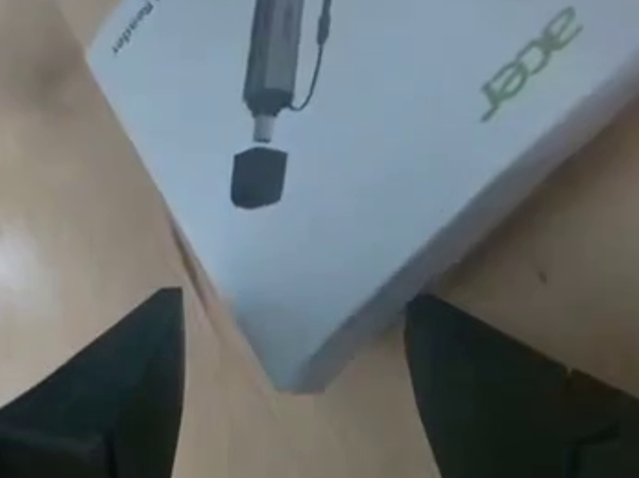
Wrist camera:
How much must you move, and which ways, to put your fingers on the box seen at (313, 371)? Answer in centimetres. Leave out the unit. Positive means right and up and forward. (-0.2, -1.0, -0.1)
